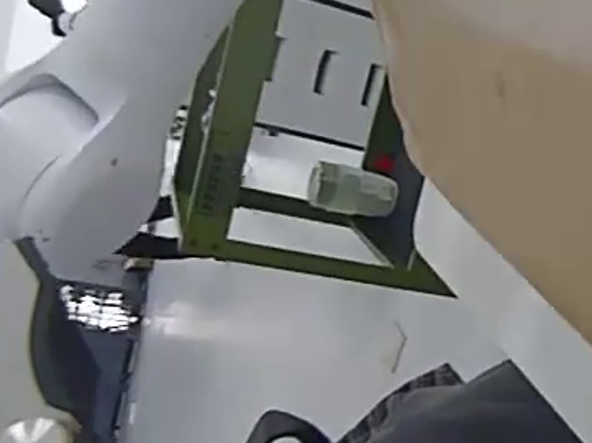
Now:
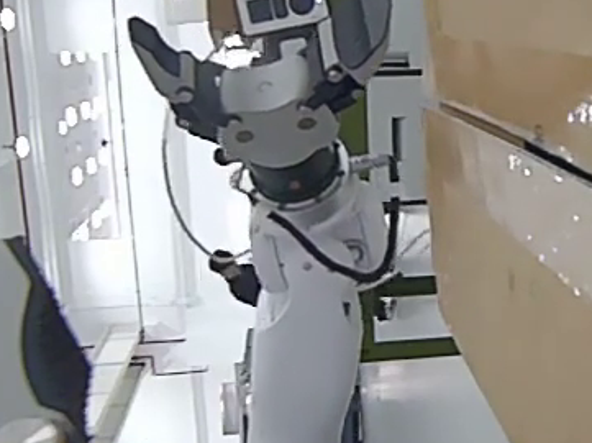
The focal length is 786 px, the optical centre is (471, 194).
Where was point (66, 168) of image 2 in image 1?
out of view
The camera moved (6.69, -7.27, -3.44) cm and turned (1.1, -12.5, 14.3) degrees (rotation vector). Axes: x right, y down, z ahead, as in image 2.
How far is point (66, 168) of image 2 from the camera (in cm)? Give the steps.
Match in image 1: out of view, so can't triangulate
Depth by eye ≈ 642.3 cm
